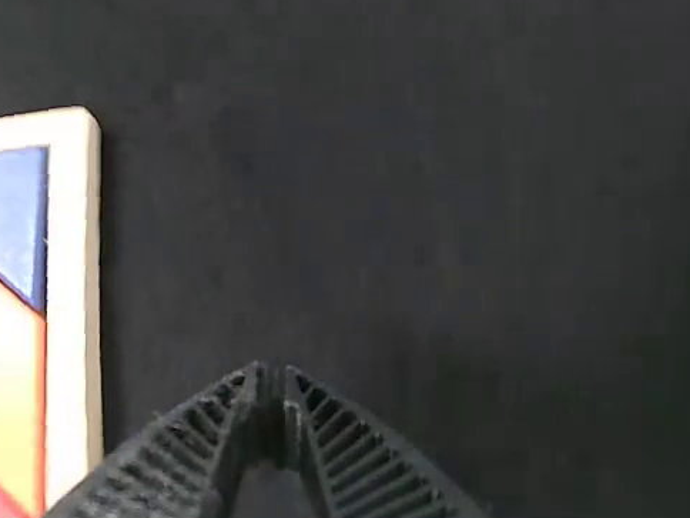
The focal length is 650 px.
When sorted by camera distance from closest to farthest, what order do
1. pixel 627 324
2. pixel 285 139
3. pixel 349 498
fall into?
pixel 349 498 < pixel 627 324 < pixel 285 139

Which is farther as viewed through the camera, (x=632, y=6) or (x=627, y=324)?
(x=632, y=6)

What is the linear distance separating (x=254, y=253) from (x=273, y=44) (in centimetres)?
6.5

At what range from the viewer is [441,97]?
0.182 metres

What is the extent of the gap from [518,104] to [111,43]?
12.0 cm

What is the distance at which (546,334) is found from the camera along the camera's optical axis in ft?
0.518

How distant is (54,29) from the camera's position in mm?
197

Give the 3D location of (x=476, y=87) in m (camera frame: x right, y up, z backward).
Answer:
(0.036, 0.047, -0.183)

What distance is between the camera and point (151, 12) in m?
0.198

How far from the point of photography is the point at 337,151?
0.178 m

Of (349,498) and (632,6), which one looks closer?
(349,498)

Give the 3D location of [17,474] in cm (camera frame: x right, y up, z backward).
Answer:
(-7.8, -5.1, -15.0)

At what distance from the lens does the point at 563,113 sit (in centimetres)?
17.9

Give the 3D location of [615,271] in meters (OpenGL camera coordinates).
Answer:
(0.066, -0.003, -0.162)

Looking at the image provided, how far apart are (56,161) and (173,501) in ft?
0.405

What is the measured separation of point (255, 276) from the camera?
0.547ft

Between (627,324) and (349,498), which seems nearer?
(349,498)

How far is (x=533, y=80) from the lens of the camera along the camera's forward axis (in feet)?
0.601

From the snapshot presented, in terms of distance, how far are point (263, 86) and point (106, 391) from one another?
0.310ft

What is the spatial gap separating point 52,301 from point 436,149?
0.109 meters

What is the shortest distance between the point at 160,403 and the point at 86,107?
9.0 cm

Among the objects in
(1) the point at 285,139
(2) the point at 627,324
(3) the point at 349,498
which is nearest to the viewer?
(3) the point at 349,498

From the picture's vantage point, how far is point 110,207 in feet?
0.579
